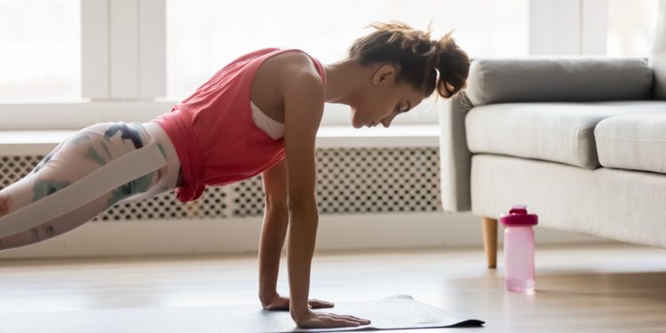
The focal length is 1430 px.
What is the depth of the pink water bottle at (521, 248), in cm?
380.8
